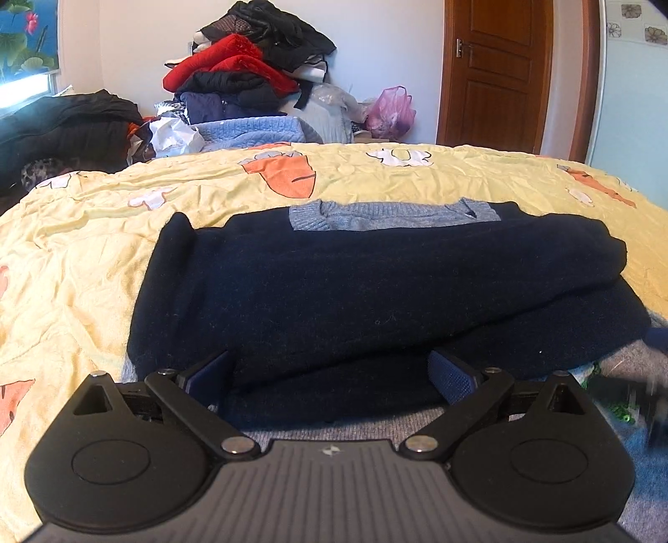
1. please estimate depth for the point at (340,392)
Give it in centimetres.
12.9
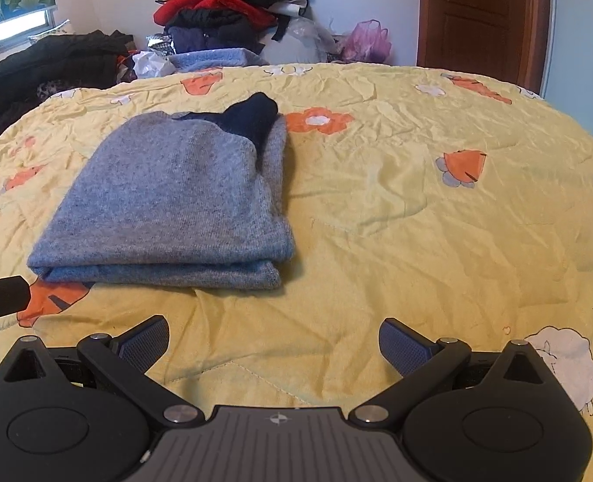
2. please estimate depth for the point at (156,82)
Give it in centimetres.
65.8
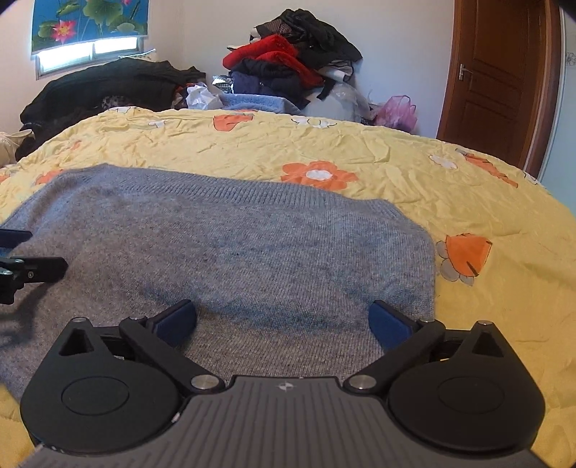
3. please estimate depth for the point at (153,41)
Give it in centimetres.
190.2
